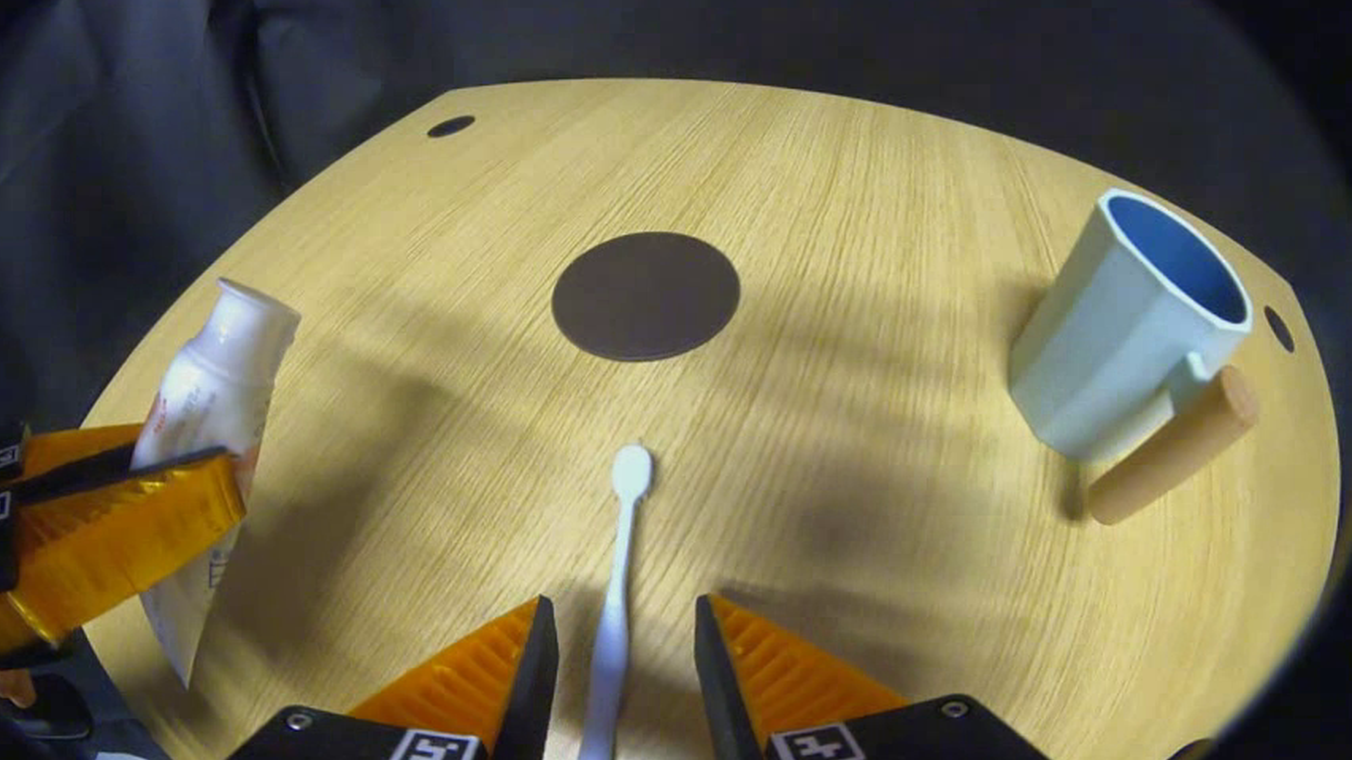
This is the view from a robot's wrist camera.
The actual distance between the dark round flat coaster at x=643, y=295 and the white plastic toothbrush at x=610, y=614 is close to 16.3 cm.
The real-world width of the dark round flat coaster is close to 9.3 cm.
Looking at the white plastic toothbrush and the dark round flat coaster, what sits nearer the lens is the white plastic toothbrush.
